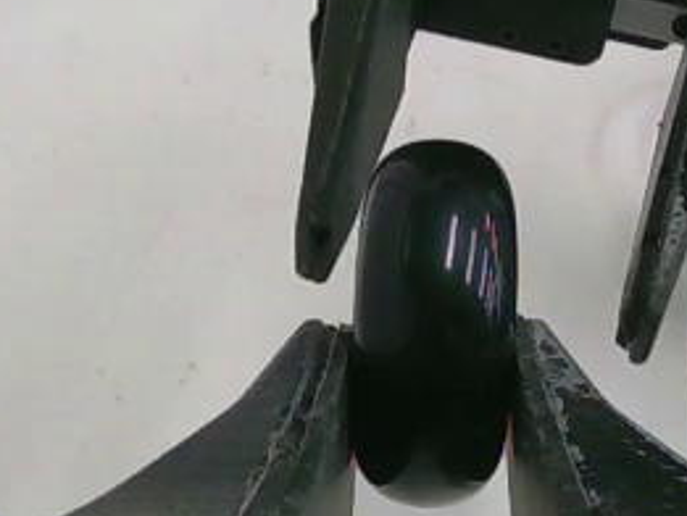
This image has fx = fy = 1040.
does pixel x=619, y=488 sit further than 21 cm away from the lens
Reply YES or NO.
NO

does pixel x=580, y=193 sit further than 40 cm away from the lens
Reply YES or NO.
YES

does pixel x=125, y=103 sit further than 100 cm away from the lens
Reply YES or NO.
NO

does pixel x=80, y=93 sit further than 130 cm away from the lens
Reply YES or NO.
NO

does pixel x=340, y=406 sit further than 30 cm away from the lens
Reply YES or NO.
NO

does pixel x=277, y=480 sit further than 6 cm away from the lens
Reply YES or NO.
YES

